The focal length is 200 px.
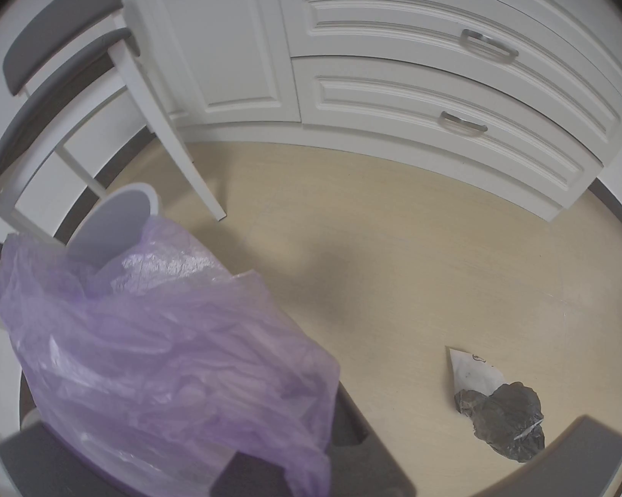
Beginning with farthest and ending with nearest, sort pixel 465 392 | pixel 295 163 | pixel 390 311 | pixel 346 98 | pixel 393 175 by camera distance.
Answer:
pixel 295 163 → pixel 393 175 → pixel 346 98 → pixel 390 311 → pixel 465 392

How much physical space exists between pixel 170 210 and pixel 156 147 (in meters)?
0.628

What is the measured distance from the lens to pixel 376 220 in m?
0.418

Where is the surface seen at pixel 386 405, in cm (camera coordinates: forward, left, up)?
(24.0, -11.9, -24.2)

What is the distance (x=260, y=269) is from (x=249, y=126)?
50.1cm

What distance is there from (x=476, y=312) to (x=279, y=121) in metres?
0.686

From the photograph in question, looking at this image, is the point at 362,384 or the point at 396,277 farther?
the point at 396,277

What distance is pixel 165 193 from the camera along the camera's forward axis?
1.872ft

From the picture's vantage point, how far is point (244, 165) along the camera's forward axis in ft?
1.888

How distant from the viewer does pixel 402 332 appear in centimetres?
29.8

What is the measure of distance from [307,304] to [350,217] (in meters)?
0.210

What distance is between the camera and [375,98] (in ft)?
1.261

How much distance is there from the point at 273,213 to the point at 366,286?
0.266 m

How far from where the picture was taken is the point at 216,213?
45.0cm

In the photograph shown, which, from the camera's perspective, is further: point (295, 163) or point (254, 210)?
point (295, 163)

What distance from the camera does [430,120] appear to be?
0.371 metres

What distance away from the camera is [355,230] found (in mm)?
410

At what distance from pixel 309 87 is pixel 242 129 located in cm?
29.8

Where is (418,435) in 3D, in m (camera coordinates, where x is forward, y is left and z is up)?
(0.204, -0.173, -0.287)

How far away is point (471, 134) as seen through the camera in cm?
34.3

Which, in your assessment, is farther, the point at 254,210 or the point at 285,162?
the point at 285,162

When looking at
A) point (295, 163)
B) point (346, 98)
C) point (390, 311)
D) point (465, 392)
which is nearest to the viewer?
point (465, 392)

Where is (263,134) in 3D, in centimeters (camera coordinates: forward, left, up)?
(60.1, 15.4, 37.9)
